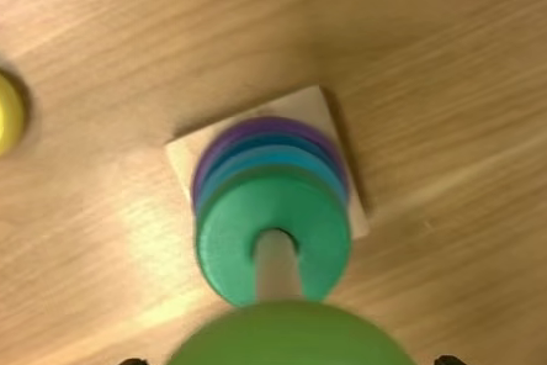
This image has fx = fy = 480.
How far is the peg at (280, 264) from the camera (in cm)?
14.9
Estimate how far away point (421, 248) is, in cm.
28.5
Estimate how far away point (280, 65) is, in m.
0.25
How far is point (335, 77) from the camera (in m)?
0.25
